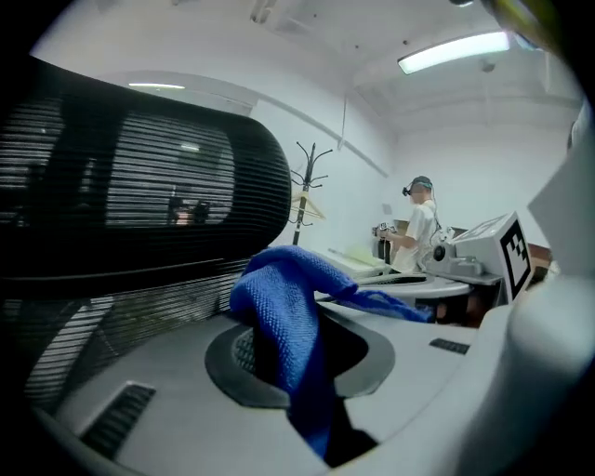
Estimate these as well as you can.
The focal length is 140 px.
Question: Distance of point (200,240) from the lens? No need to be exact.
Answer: 10cm

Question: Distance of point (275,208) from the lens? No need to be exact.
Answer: 12cm

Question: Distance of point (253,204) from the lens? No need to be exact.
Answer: 11cm

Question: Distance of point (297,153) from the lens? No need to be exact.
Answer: 127cm

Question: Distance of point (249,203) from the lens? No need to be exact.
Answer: 11cm

